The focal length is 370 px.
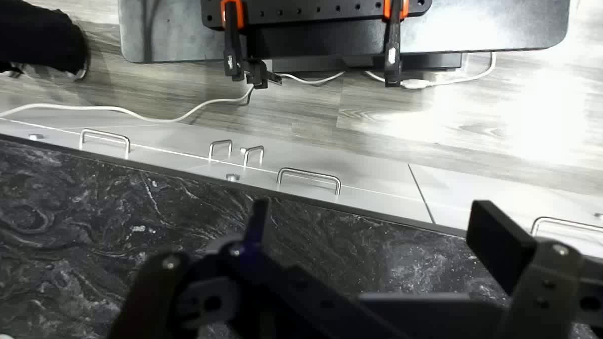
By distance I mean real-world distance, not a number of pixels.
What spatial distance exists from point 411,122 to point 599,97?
1.698 ft

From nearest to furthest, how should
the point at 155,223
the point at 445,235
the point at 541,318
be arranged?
the point at 541,318 → the point at 445,235 → the point at 155,223

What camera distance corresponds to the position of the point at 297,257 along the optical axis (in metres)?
0.512

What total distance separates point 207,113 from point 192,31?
855 millimetres

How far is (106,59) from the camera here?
1462 mm

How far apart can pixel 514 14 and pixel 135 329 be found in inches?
18.99

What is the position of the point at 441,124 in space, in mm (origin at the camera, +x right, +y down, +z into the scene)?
(438, -140, 1161)

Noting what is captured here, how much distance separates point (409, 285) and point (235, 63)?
360mm

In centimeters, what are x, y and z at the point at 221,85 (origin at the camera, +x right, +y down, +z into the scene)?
(-29.3, -30.6, 134.6)

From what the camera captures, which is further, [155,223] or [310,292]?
[155,223]

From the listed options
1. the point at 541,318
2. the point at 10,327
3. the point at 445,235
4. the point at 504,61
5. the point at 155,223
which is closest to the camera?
the point at 541,318

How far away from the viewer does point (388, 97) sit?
1187mm

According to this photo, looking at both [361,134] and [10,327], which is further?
[361,134]

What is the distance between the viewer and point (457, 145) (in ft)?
3.799

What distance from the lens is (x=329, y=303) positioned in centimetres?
8.5

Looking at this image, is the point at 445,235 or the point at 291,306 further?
the point at 445,235

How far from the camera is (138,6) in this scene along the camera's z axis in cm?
51.8

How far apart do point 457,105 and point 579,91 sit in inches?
13.03

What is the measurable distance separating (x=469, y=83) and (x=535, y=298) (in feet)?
3.848

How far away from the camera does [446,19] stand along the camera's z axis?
0.432 metres

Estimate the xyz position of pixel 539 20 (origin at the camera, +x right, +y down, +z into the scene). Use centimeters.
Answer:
(26.4, -16.6, 41.3)

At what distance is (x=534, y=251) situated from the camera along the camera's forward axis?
0.388 ft

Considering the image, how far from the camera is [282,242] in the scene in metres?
0.513
